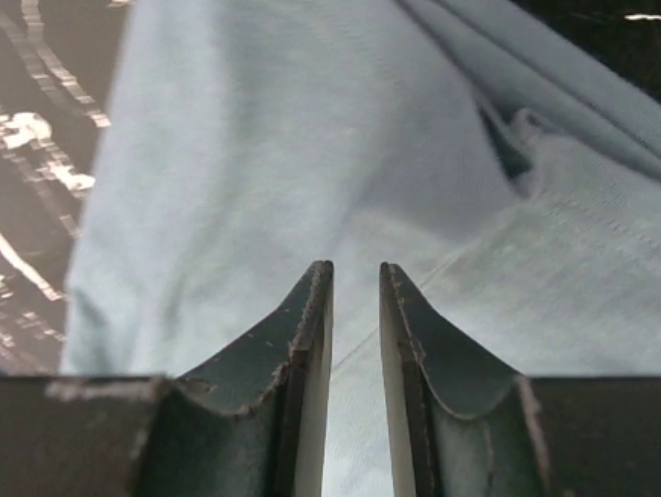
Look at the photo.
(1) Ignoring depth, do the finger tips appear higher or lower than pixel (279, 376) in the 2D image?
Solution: higher
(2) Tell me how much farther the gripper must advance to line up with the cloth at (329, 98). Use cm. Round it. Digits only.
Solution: 5
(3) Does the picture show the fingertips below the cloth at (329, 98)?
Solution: yes
